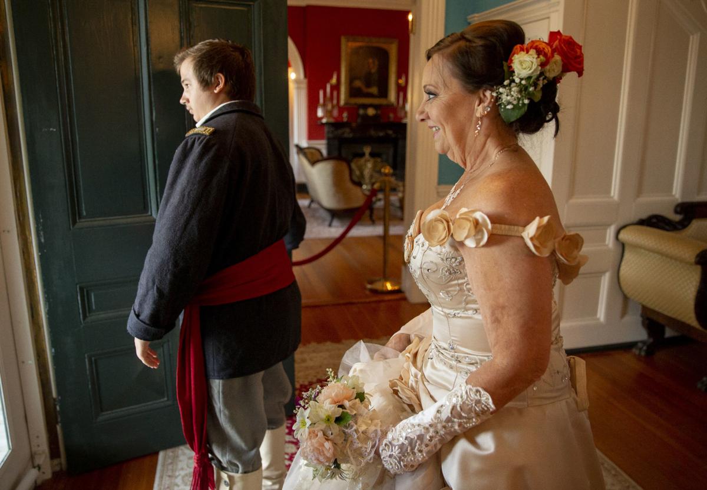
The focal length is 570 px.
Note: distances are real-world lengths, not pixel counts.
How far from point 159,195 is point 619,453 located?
2.30 meters

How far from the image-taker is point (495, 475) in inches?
46.2

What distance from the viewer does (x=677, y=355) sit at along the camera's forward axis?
3.64 metres

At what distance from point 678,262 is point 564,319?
0.73 m

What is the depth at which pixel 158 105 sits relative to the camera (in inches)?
85.5

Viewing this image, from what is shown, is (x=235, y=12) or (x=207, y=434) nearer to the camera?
(x=207, y=434)

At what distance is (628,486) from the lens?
2346mm

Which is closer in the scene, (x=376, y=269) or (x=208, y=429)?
(x=208, y=429)

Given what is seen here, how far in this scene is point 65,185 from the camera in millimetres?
2068

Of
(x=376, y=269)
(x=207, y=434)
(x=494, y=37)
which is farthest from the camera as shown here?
(x=376, y=269)

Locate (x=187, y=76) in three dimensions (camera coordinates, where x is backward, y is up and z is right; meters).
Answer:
(-1.74, 0.52, -0.51)

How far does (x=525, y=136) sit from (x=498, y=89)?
23cm

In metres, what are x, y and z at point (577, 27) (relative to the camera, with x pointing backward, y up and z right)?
(-3.12, 1.20, 1.23)

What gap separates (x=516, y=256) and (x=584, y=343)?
2.90 metres

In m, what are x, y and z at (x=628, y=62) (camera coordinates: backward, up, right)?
(-3.27, 1.06, 1.58)

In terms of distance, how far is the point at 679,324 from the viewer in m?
3.35

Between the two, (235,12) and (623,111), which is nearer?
(235,12)

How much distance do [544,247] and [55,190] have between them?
1.76m

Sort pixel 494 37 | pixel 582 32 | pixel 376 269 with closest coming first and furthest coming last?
pixel 494 37
pixel 582 32
pixel 376 269

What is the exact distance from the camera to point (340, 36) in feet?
32.2

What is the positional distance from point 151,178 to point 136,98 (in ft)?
1.00

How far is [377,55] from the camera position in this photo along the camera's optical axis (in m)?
10.0

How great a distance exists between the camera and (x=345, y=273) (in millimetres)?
5352
